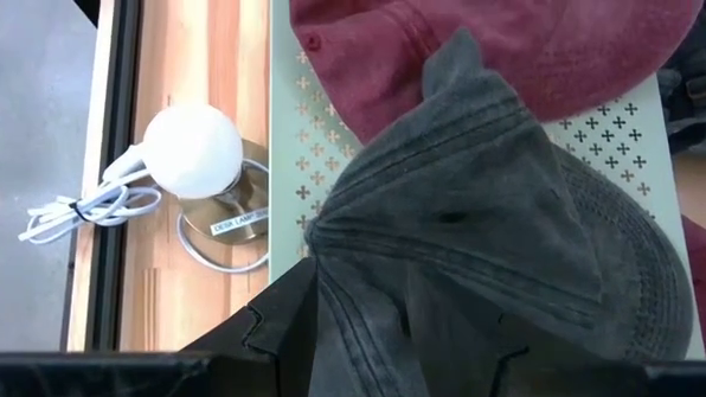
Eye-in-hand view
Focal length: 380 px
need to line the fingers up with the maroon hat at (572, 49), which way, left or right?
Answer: Should be right.
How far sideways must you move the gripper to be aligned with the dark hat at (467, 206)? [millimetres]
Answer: Looks like 41 mm to the right.
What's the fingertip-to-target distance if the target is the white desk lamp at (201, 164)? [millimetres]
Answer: About 152 mm from the white desk lamp at (201, 164).
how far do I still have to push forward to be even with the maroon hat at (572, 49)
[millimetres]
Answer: Looks like 125 mm.
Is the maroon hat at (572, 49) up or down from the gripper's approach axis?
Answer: To aim directly at the maroon hat at (572, 49), the end effector must shift, in its own frame, up.
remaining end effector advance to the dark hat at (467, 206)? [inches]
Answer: 1.5 in more.
